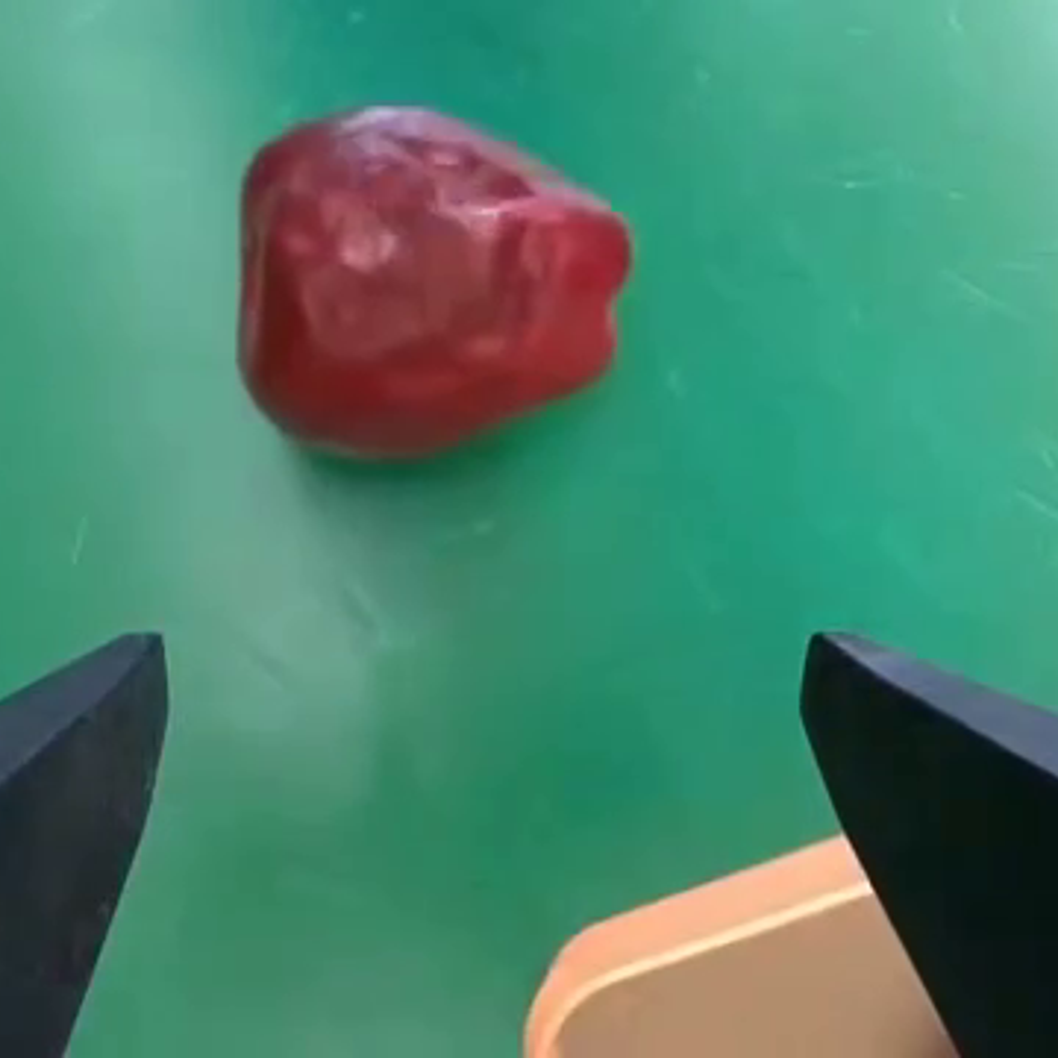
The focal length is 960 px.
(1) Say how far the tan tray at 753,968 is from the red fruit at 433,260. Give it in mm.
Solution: ~172 mm
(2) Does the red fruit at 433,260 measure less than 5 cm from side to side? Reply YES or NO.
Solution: NO
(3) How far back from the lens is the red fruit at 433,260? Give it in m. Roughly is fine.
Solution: ~0.19 m
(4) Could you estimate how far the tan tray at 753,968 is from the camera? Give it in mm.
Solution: ~217 mm
